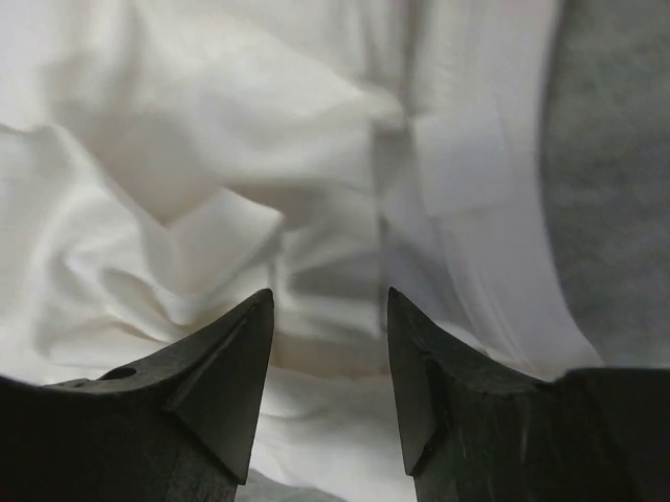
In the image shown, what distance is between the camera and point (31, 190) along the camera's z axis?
6.46 inches

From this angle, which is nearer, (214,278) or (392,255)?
(392,255)

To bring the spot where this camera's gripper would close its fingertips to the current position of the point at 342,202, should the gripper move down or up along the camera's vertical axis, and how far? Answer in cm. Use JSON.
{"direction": "up", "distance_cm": 3.4}

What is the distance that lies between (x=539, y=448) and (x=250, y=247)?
0.132 meters

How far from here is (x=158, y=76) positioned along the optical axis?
0.483 ft

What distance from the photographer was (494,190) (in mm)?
122

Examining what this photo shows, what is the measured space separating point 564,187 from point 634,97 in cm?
2.8

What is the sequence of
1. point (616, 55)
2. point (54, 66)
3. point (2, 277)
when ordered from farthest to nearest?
1. point (2, 277)
2. point (54, 66)
3. point (616, 55)

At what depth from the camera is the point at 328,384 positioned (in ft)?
0.565

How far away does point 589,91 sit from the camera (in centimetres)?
10.8

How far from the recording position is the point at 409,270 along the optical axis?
5.59 inches

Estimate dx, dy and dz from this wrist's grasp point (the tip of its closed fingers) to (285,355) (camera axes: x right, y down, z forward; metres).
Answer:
(-0.019, 0.026, 0.024)

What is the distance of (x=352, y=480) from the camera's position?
178 mm

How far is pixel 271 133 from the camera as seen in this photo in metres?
0.142

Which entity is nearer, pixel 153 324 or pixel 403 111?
pixel 403 111

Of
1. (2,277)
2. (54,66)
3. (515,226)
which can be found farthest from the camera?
(2,277)

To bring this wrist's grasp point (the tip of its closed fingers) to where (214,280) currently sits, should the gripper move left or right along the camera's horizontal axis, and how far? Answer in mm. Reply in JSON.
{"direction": "left", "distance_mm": 47}

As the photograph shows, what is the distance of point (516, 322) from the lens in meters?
0.139

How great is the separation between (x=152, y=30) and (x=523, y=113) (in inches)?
4.83

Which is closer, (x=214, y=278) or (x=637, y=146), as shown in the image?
(x=637, y=146)

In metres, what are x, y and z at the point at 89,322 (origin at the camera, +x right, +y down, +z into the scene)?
(-0.114, 0.033, 0.183)

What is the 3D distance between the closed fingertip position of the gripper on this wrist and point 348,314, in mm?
10

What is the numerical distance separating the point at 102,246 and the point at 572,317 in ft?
0.593

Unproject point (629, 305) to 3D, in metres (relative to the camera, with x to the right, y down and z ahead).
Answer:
(0.089, 0.018, 0.126)

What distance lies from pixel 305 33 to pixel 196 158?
0.063 meters

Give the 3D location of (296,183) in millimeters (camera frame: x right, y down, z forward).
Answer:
(-17, -23, 147)

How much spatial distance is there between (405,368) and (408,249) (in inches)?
1.90
